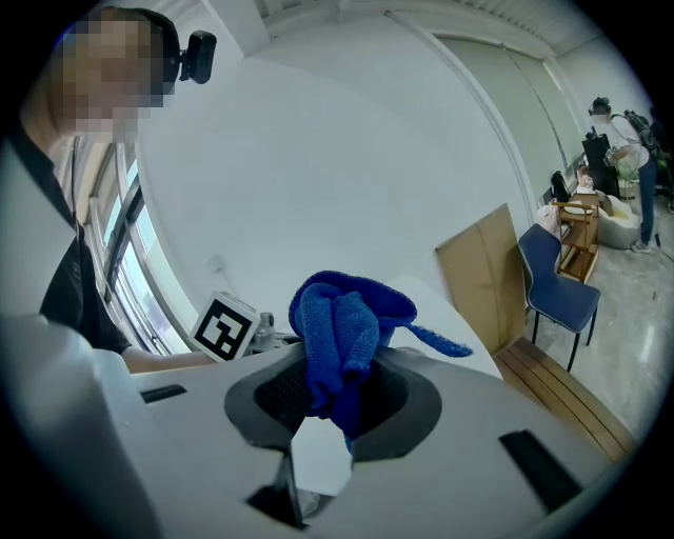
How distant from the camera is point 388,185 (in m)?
0.67

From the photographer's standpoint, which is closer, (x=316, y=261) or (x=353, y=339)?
(x=353, y=339)

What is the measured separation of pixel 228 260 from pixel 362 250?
0.71 meters

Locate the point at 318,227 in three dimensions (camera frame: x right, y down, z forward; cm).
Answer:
(-8.7, -18.1, 72.2)

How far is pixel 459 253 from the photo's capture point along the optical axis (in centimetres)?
72.2

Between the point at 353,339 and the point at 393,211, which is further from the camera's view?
the point at 393,211

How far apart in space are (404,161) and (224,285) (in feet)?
3.78

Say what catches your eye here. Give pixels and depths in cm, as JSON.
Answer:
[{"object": "cloth", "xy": [342, 313], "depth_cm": 9.0}]

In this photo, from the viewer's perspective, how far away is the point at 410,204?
69.0 cm

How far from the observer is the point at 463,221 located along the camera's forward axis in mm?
699

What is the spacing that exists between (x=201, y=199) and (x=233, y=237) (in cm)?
30.8

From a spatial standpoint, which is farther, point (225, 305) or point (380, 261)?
point (380, 261)

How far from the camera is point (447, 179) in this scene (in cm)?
65.1

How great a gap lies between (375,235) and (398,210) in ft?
0.54

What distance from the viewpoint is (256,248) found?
74.8cm

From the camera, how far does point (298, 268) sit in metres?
0.77

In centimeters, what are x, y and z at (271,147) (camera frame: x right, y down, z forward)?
(-31.7, -57.2, 62.6)

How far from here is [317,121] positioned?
0.59 metres
